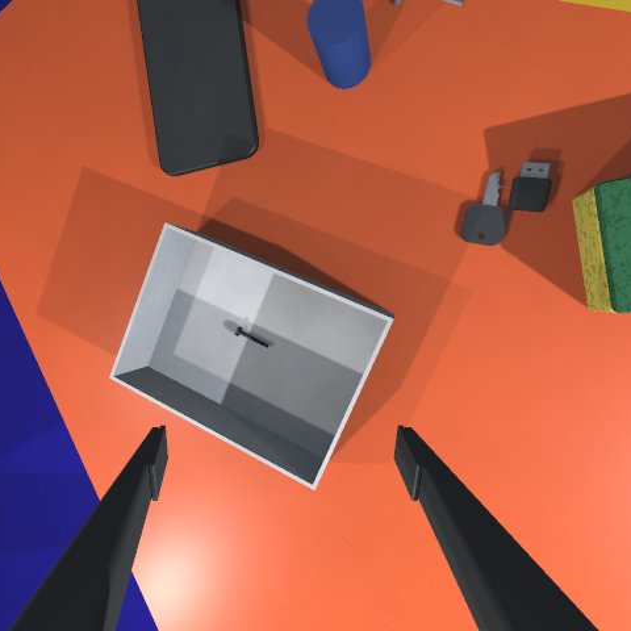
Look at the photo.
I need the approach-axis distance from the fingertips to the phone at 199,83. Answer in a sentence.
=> Projected onto the approach axis, the distance from the fingertips to the phone at 199,83 comes to 240mm.
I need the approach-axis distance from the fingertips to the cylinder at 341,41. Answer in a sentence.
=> Projected onto the approach axis, the distance from the fingertips to the cylinder at 341,41 comes to 158mm.
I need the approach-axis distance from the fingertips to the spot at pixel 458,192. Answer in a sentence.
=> Projected onto the approach axis, the distance from the fingertips to the spot at pixel 458,192 comes to 170mm.
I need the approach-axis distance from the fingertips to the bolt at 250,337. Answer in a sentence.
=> Projected onto the approach axis, the distance from the fingertips to the bolt at 250,337 comes to 171mm.
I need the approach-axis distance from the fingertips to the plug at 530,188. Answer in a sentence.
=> Projected onto the approach axis, the distance from the fingertips to the plug at 530,188 comes to 151mm.
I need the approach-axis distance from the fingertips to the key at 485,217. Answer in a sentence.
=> Projected onto the approach axis, the distance from the fingertips to the key at 485,217 comes to 157mm.
